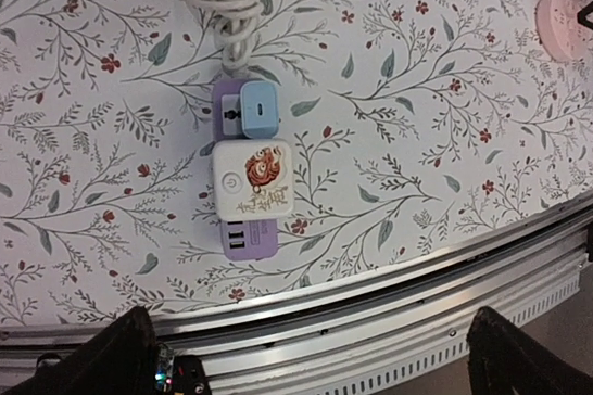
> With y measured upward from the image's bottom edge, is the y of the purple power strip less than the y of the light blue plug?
yes
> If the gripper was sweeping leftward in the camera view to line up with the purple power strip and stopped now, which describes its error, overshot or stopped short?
stopped short
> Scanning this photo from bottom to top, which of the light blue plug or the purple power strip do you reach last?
the light blue plug
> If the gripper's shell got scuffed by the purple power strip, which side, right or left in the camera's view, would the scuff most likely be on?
left
